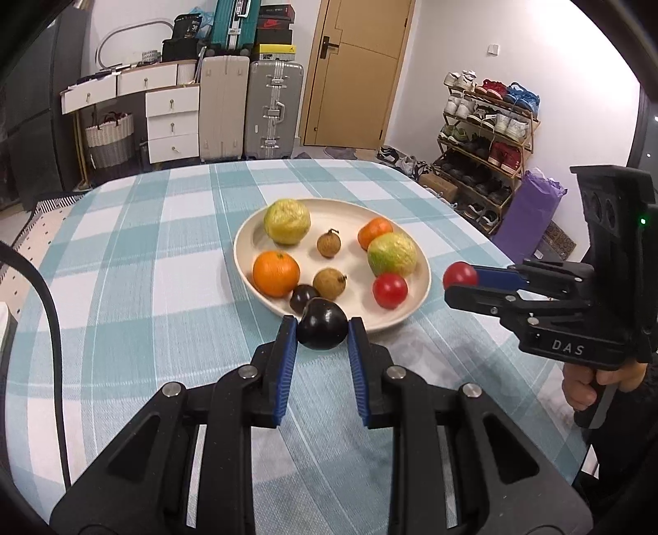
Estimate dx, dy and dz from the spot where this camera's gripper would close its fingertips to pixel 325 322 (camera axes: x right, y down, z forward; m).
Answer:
(0.001, -0.007, -0.023)

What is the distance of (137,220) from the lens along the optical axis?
0.312 meters

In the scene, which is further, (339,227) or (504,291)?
(339,227)

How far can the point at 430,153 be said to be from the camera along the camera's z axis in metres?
2.149

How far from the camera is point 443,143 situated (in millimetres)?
1732

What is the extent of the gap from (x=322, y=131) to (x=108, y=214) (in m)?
2.332

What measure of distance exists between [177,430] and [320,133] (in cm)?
259.7

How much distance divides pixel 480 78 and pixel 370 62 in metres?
1.069

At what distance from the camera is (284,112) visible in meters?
1.540

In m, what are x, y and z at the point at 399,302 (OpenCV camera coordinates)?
(0.079, 0.045, 0.249)

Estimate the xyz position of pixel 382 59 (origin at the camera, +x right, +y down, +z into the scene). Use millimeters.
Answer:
(601, -1999, 1906)

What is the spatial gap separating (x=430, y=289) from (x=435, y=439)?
0.912 feet

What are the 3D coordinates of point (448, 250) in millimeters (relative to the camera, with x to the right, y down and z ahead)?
(207, -12, 378)

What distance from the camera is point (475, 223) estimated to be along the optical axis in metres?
1.617

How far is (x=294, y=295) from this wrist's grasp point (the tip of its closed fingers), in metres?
0.106

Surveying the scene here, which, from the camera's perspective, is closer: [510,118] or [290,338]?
[290,338]

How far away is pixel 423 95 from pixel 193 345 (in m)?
2.733

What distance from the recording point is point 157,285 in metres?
0.235

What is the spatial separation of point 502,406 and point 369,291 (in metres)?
0.204

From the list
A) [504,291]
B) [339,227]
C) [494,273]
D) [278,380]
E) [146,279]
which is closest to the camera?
[278,380]

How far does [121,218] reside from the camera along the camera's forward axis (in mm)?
309

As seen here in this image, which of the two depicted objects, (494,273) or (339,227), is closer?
(494,273)

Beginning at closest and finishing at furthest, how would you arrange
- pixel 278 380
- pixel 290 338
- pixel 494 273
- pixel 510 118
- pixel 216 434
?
1. pixel 216 434
2. pixel 278 380
3. pixel 290 338
4. pixel 494 273
5. pixel 510 118

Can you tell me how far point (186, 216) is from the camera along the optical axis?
33.9 cm

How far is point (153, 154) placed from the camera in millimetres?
1414

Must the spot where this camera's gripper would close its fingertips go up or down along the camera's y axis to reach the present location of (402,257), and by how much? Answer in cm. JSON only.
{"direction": "up", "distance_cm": 3.6}

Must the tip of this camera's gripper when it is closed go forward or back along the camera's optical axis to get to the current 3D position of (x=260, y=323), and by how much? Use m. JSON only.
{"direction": "forward", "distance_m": 0.099}
